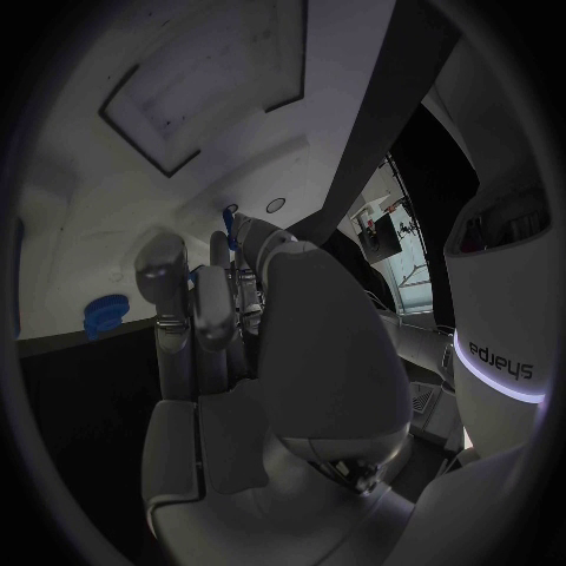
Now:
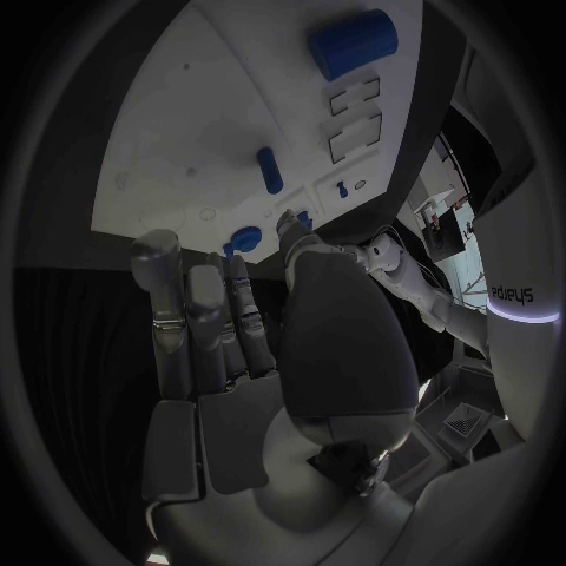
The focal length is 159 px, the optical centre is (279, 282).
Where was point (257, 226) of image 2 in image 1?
[120, 294]
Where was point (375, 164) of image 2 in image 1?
[302, 166]
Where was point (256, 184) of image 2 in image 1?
[42, 268]
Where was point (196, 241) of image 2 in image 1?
[44, 329]
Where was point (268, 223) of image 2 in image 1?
[130, 286]
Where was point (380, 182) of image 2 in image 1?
[312, 196]
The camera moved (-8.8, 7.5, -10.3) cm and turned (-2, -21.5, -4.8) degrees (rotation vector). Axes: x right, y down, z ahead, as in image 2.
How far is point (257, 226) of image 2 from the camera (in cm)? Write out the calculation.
Same point in image 1: (120, 294)
Lens distortion: too large to triangulate
Depth ≈ 28.9 cm
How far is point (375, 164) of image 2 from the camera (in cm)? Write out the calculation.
Same point in image 1: (302, 166)
Lens distortion: too large to triangulate
Depth ≈ 20.6 cm
